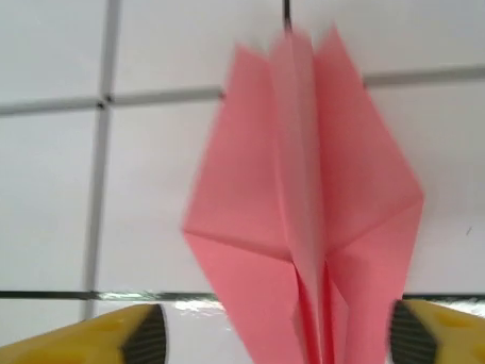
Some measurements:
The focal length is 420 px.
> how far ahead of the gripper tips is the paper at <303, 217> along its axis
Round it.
Roughly 4 in ahead of the tips.
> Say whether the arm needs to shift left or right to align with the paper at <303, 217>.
I'd say right.
